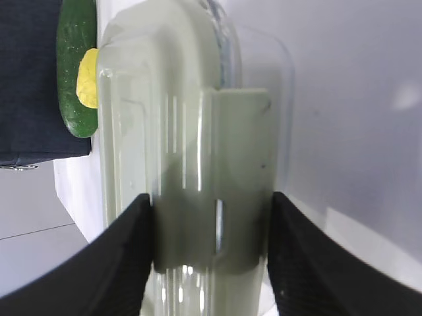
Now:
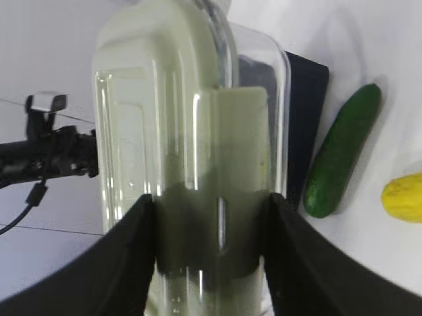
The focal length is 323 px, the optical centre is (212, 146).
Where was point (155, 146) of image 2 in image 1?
moved
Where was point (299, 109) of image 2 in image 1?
[33, 34]
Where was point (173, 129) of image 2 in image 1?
moved
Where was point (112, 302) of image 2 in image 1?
on the gripper
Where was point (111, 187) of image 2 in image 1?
moved
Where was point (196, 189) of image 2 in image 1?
moved
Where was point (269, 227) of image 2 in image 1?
on the gripper
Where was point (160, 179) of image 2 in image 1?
moved
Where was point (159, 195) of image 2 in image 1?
moved
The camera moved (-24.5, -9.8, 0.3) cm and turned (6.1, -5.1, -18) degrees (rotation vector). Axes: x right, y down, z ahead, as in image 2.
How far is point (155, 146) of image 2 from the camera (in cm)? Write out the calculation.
Match in image 1: it moved, so can't triangulate
Estimated depth ≈ 10.3 cm
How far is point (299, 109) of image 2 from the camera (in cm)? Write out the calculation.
Match in image 1: (33, 34)
Lens distortion: small
Corrected for the turn = (33, 34) rotated by (-6.1, 5.1, 18) degrees = (109, 33)
Shift in x = 109 − 299 = -190 px
Pixels from centre = 109 − 212 = -103 px
Depth = (focal length × move right − pixels from centre × move ahead) / shift = (323 × (-24.5) − (-103) × 0.3) / (-190) = (-7913.5 − (-30.9)) / (-190) = -7882.6 / (-190) = 41.5 cm
